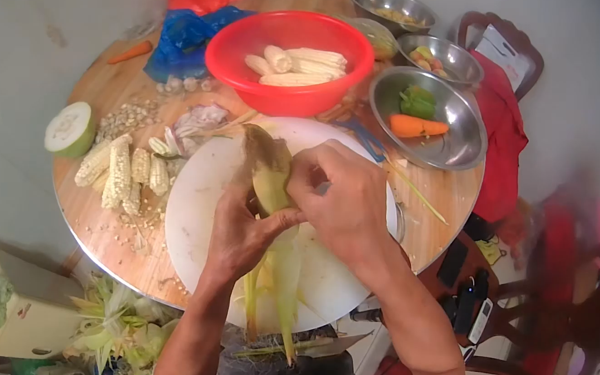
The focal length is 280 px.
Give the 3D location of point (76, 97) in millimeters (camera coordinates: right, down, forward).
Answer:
(-739, -328, 692)

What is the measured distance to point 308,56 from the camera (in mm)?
628

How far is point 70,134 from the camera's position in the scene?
481 mm

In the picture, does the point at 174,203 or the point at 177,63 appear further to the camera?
the point at 177,63

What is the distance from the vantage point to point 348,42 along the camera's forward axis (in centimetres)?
64.5

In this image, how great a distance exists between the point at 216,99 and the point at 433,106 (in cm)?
55.0

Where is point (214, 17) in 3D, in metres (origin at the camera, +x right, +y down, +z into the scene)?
(-0.249, -0.563, 0.761)

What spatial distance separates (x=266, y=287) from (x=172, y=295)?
181mm

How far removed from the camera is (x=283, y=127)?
0.587 meters

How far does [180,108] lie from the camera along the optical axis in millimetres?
646

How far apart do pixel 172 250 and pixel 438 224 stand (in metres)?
0.522

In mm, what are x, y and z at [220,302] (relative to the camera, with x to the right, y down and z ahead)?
(-88, 133, 291)

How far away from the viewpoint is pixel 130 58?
80.4 centimetres

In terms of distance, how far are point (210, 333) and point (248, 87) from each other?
487 millimetres

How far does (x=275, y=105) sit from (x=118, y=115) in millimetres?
435

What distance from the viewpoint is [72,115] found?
0.514m

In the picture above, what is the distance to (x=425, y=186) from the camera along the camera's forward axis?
571 millimetres

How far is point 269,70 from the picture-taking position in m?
0.641

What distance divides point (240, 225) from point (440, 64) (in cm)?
78.7
